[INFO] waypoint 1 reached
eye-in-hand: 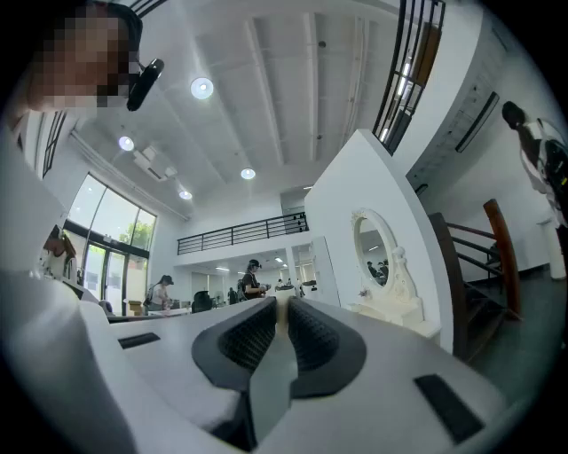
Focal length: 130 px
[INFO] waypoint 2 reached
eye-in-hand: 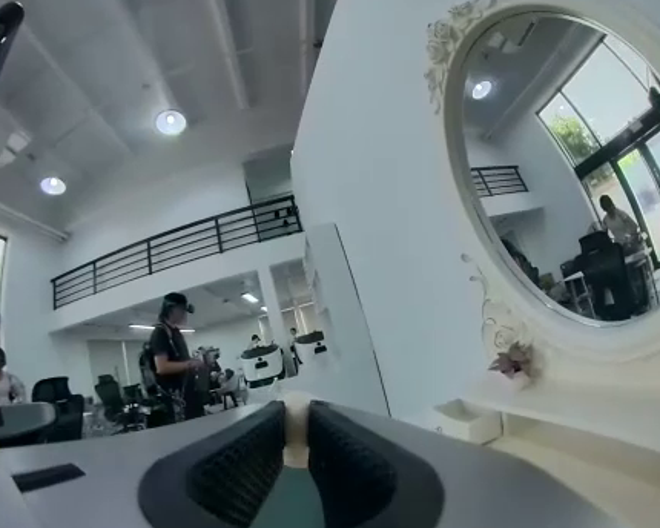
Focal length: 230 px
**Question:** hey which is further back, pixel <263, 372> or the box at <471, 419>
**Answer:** pixel <263, 372>

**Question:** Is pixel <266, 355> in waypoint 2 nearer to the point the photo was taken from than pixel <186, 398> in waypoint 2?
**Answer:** no

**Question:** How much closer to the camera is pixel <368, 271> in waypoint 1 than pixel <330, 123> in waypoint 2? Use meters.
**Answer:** 0.32 m

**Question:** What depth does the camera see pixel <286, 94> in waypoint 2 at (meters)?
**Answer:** 5.08 m

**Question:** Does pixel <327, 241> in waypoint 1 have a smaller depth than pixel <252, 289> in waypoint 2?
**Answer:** yes

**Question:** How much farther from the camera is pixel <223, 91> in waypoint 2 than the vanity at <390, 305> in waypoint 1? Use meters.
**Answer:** 3.57 m

